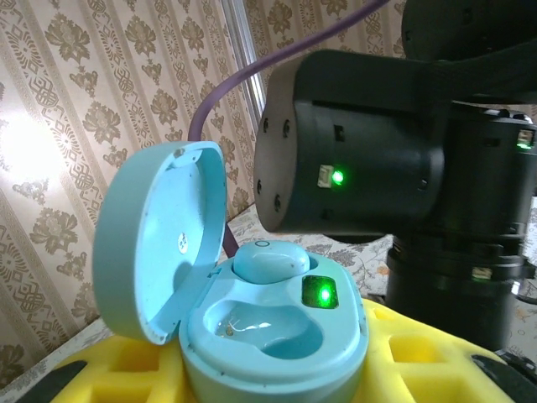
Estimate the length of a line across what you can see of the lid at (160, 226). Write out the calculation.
Physical span ≈ 3.8 cm
Edge pixels: (144, 339), (172, 143)
Span in the image = √((172 - 144)² + (339 - 143)²) = 198 px
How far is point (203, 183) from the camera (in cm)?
9.7
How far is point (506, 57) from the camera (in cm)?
11.4
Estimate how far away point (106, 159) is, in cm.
57.1
